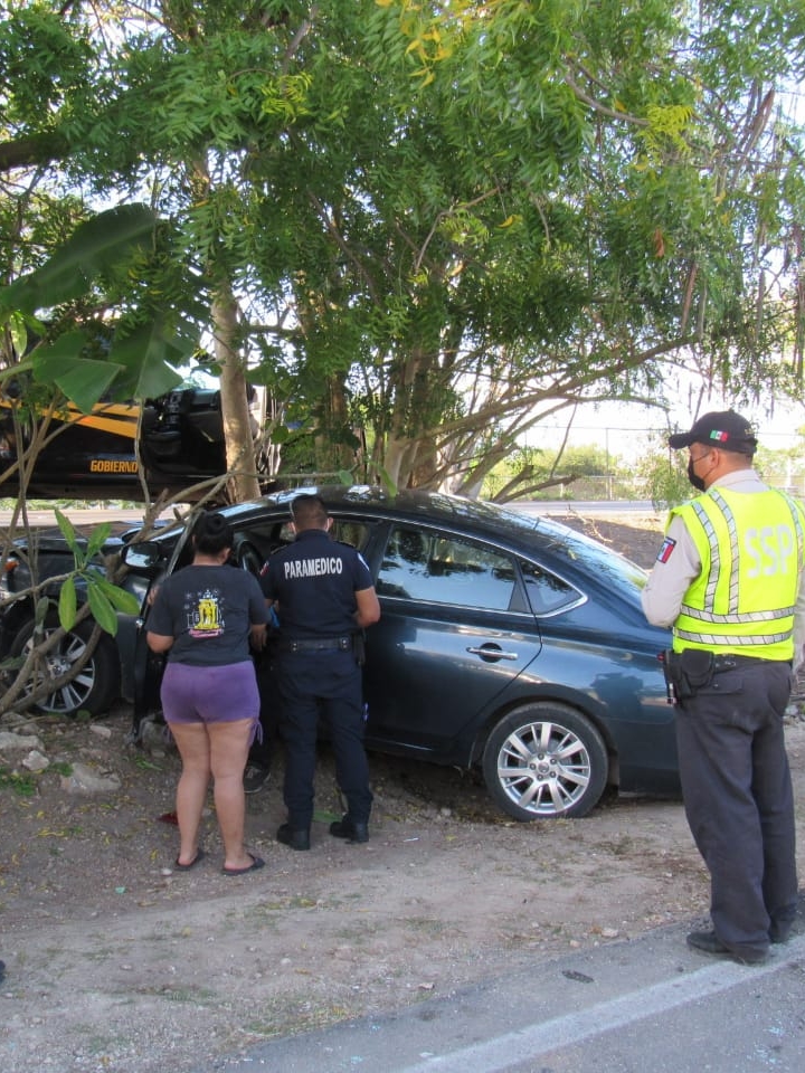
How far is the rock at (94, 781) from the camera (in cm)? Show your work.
Endpoints: (61, 780), (120, 784)
Actual size: about 32.8 cm
Size in pixels = sqrt((120 - 61)^2 + (784 - 780)^2) = 59 px
Focal length: about 1090 px
Distance = focal length * actual size / size in pixels = 1090 * 32.8 / 59 = 606.0 cm
